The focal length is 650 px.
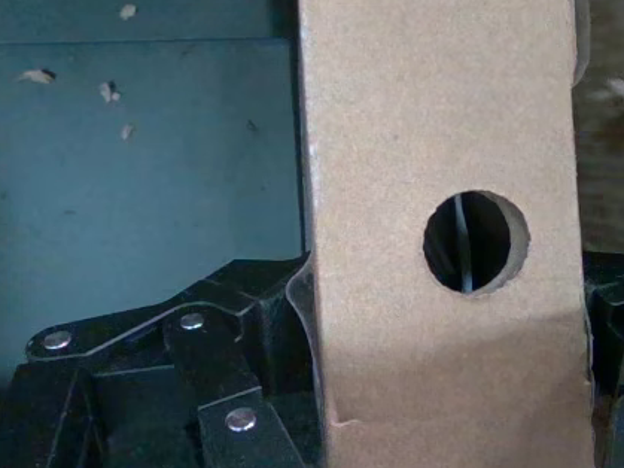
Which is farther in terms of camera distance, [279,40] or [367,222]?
[279,40]

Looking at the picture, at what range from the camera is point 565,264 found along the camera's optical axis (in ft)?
0.38

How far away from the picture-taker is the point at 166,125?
334 millimetres

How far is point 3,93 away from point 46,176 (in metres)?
0.04

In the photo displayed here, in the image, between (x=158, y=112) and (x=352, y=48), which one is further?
(x=158, y=112)

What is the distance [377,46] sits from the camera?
0.369 feet

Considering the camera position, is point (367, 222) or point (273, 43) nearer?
point (367, 222)

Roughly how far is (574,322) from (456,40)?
5.6 cm

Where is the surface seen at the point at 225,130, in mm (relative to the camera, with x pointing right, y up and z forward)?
(-42, 53, 336)

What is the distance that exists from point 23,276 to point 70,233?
3.2 centimetres

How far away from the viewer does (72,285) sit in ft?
1.14

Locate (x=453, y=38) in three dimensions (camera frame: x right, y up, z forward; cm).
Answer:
(2.5, 3.5, 11.3)

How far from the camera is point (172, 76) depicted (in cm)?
32.9

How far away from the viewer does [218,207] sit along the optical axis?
1.130 feet

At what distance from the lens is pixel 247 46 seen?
1.071ft

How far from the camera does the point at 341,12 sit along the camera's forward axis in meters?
0.11

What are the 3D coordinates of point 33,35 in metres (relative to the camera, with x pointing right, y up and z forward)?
(-0.120, 0.087, 0.300)

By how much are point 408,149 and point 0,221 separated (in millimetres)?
281

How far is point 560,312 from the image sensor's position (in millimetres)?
116

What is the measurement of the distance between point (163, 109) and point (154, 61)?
0.02m

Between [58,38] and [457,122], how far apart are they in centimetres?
24.0
